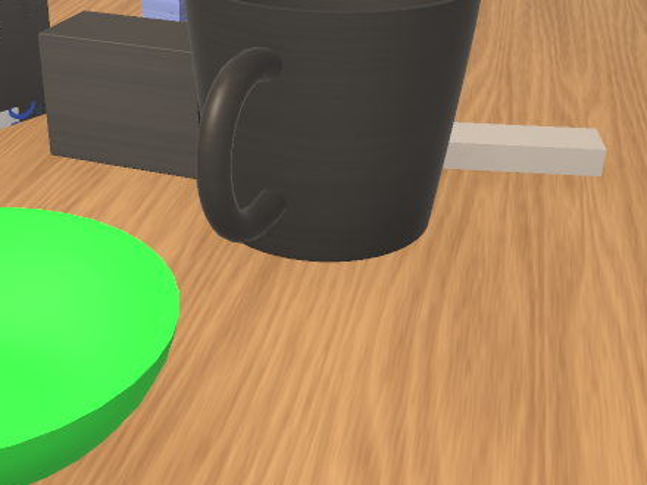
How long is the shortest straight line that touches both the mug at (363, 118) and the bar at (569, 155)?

Approx. 2cm

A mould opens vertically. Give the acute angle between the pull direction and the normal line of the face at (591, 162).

Approx. 90°

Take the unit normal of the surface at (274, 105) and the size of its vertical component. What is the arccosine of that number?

Approx. 84°

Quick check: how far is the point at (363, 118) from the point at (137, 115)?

Approx. 11cm

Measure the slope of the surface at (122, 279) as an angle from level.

Approx. 64°

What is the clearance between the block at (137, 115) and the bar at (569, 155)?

Approx. 8cm

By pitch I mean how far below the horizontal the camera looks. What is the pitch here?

Approx. 28°

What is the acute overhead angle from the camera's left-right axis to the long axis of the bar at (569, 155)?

Approx. 3°

